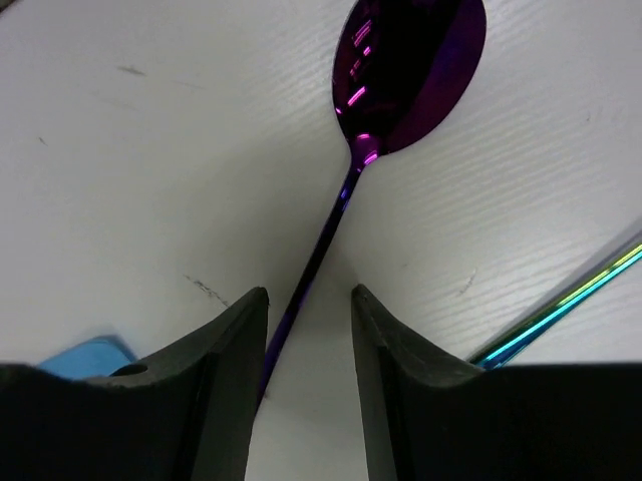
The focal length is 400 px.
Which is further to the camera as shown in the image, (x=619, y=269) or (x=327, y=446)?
(x=327, y=446)

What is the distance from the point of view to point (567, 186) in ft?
0.440

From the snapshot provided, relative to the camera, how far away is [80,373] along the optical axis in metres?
0.178

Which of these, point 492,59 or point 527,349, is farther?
point 527,349

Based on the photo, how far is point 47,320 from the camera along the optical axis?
17.1 cm

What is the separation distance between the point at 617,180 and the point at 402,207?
0.072 meters

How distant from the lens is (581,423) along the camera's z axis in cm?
3.0

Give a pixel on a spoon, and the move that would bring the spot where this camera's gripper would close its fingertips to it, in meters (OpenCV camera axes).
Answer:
[412,69], offset (0.033, -0.073, -0.026)

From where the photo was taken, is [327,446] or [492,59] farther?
[327,446]

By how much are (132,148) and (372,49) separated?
0.092 metres

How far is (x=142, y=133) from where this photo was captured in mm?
143

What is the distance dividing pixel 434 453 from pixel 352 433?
0.137 m

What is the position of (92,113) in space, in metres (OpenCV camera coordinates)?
(-0.083, -0.047, 0.142)

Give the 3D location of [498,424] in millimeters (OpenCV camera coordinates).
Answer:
(15, 15, 33)

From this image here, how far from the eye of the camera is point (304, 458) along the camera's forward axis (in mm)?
181

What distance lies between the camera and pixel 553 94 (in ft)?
0.413

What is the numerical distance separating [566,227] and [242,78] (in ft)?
0.406

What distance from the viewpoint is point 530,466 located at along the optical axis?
0.095 ft
